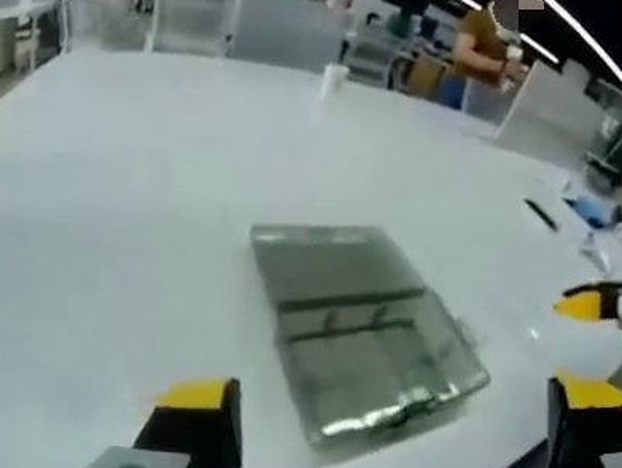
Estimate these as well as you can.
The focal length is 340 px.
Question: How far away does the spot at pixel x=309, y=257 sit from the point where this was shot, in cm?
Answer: It's roughly 36.0 cm from the lens.

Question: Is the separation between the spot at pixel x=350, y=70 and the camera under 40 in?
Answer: no

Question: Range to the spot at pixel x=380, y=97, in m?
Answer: I'd say 1.073 m.

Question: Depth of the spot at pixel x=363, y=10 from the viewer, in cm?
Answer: Depth: 421.5 cm.

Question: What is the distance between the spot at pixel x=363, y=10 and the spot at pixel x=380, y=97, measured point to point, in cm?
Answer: ~426.3 cm

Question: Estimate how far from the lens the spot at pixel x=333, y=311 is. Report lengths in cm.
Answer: The camera is 30.0 cm from the spot at pixel x=333, y=311.

